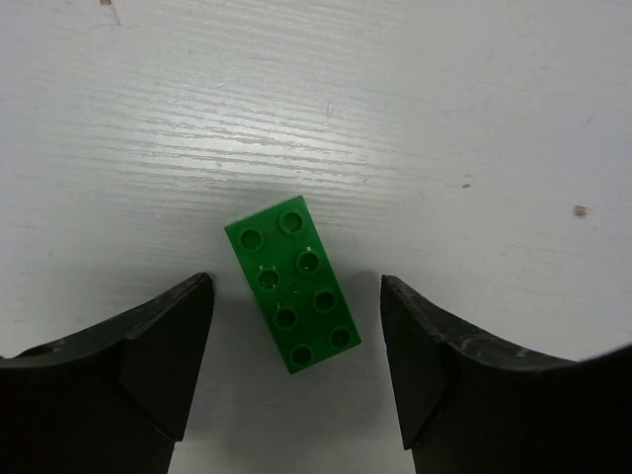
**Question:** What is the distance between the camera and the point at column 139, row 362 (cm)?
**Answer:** 8.7 centimetres

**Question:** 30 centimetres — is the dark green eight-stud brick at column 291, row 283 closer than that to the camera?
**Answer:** yes

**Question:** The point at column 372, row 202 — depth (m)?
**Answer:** 0.157 metres

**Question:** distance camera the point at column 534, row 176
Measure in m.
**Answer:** 0.164 metres

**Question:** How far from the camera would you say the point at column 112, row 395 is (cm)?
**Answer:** 7.5 centimetres

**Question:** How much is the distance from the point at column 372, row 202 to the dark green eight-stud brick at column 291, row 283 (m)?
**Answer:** 0.046 metres

